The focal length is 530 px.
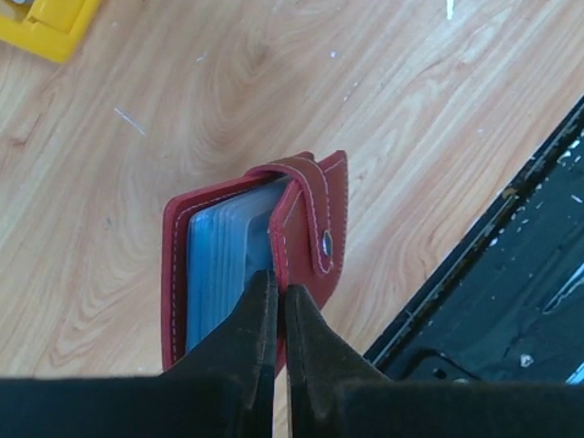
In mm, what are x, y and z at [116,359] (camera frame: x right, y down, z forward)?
(-116, 93, 346)

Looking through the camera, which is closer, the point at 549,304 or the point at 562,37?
the point at 562,37

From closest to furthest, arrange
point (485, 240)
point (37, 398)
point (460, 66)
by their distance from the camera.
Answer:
point (37, 398), point (460, 66), point (485, 240)

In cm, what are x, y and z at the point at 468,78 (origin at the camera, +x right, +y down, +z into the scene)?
(10.5, -8.3, 31.3)

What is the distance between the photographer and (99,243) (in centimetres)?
32.2

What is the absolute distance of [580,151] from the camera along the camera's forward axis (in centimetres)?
33.3

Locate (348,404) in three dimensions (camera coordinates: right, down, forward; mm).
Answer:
(4, 12, 35)

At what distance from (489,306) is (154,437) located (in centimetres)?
35.8

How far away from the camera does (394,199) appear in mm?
331

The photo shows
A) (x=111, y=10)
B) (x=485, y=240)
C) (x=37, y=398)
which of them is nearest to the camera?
(x=37, y=398)

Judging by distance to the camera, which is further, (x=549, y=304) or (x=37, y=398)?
(x=549, y=304)

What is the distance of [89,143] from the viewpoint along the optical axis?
30.4 cm

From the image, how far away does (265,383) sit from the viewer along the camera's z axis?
7.6cm

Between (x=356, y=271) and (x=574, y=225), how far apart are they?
0.147 m

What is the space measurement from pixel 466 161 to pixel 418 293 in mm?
92

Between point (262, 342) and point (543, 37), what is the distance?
0.293m

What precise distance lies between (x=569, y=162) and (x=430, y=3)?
13.6cm

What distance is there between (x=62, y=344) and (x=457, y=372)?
0.874 ft

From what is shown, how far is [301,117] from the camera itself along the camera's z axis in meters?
0.311

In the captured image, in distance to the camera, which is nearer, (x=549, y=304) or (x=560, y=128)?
(x=560, y=128)

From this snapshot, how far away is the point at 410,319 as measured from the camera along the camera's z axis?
0.358 metres

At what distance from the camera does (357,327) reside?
355 millimetres

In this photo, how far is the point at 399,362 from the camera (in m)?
0.367
